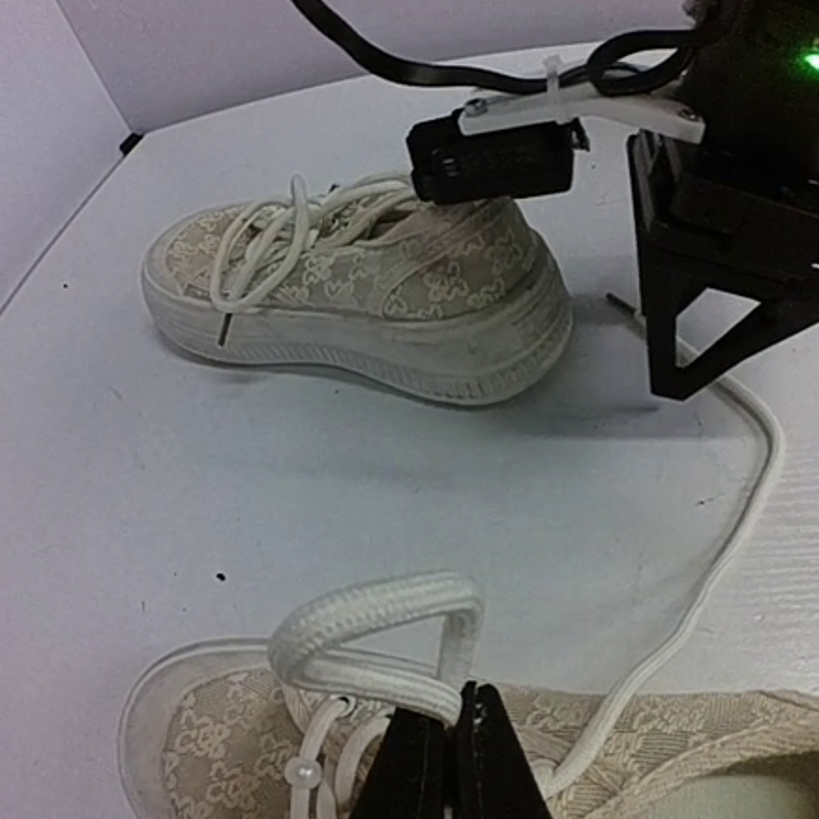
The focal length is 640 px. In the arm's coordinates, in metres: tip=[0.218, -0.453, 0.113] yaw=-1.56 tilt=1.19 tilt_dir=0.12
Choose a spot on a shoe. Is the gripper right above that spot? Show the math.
Shoe: pixel (431, 300)
Spot straight below the gripper: (547, 774)
Error right in the image ≈ -0.023 m
Error up in the image ≈ 0.158 m
Image right, in the arm's axes = (cos(yaw), sin(yaw)) = (cos(-1.56), sin(-1.56)) = (0.011, -1.000)
Image up, in the arm's axes = (-sin(yaw), cos(yaw)) = (1.000, 0.011)
Move = error right × image right + error up × image up = -0.023 × (0.011, -1.000) + 0.158 × (1.000, 0.011) = (0.158, 0.025) m
Goal = tip + move = (0.218, -0.453) + (0.158, 0.025) = (0.376, -0.428) m
Distance to move = √(0.158² + 0.025²) = 0.160 m
Lined up (within 0.02 m)? 0.160 ≥ 0.02, so no
